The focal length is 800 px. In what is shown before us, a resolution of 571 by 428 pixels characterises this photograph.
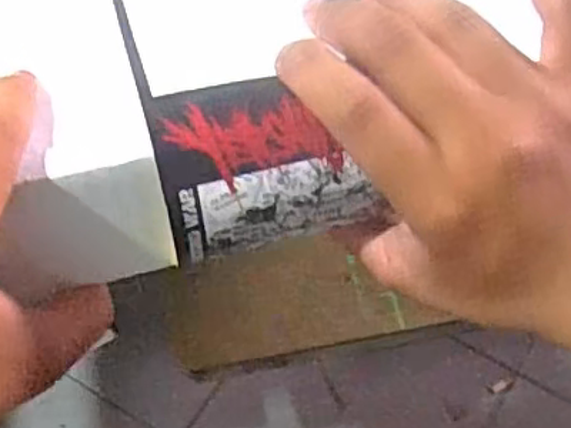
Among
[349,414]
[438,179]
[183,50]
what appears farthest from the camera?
[349,414]

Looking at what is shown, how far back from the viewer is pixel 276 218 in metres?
0.246

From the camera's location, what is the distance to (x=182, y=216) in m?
0.234

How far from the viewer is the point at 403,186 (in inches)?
8.69

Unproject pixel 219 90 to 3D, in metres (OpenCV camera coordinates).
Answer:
(-0.020, -0.036, 0.238)

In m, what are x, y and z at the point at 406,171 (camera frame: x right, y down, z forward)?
(0.033, -0.011, 0.220)

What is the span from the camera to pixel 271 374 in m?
1.280

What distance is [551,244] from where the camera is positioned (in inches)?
9.22

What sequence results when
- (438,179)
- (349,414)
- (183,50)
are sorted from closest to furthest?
(438,179) → (183,50) → (349,414)

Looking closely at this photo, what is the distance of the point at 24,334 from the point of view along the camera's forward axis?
0.733 ft

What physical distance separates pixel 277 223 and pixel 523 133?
77 millimetres

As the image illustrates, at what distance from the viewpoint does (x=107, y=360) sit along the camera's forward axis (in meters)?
1.239

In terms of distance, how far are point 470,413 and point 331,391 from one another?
0.720 feet

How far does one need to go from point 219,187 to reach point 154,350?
1.058 meters

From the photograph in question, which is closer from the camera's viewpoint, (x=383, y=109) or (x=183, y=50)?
(x=383, y=109)

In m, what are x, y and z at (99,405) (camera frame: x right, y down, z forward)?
(-0.291, 0.300, 1.225)

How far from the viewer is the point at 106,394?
1.227m

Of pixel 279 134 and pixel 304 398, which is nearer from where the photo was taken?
pixel 279 134

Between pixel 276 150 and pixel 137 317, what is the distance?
3.488 feet

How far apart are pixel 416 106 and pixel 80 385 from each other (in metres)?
1.107

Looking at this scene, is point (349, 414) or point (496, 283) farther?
point (349, 414)

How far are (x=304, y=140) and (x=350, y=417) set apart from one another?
43.02 inches

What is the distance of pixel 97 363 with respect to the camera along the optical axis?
1237mm
